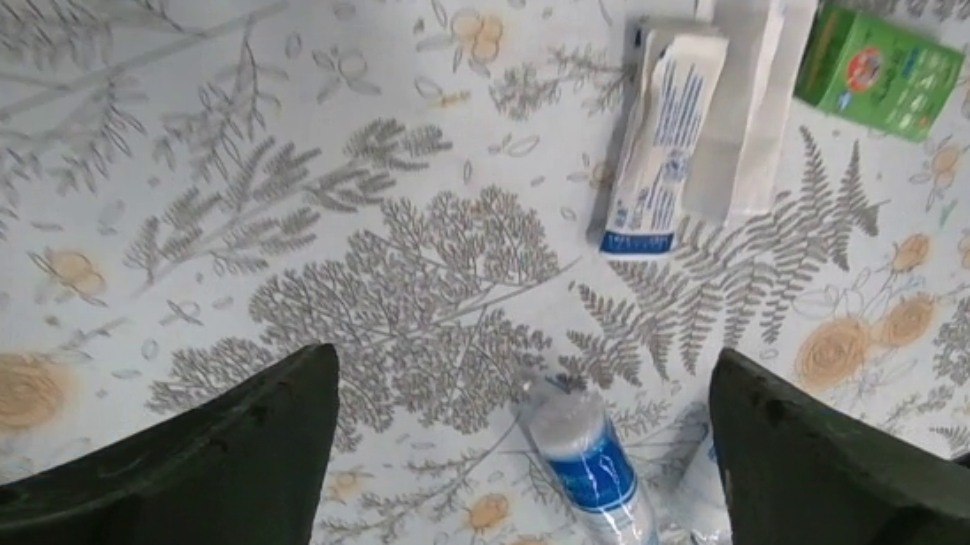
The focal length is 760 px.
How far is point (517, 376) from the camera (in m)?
0.305
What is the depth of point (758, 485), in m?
0.116
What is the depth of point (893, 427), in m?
0.396
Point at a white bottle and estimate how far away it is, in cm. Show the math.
Location: (570, 427)
Edges: (563, 488), (625, 457)
Span in the image = √((625 − 563)² + (488 − 457)²) = 69 px
Physical span ≈ 2.7 cm
Distance from the camera = focal length × physical span / span in the image = 760 × 2.7 / 69 = 29.7 cm
